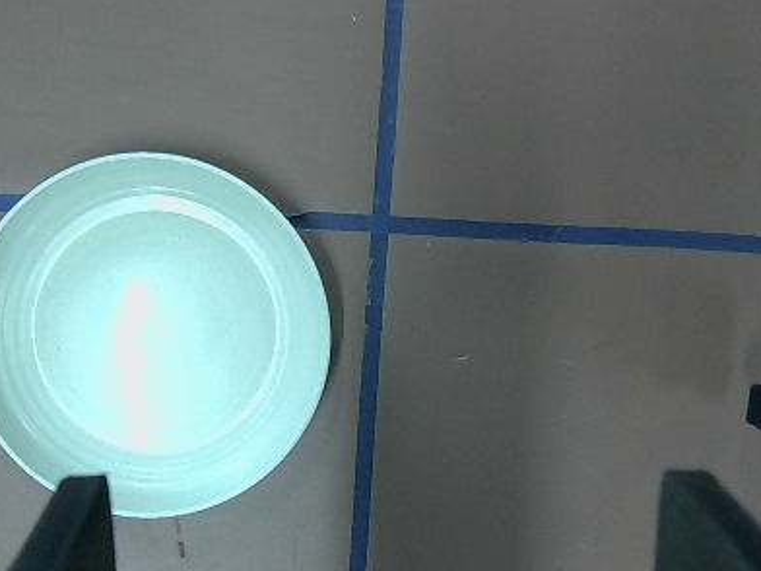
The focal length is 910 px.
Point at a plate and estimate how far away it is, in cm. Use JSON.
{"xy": [144, 319], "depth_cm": 50.9}
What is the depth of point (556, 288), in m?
0.513
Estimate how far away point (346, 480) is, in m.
0.522
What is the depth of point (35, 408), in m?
0.506
